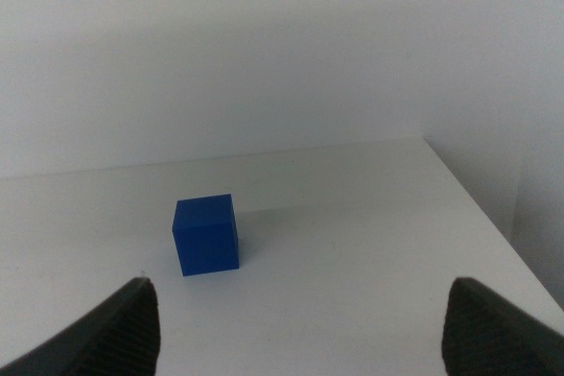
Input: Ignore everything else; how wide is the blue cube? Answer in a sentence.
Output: I'd say 2.1 inches.
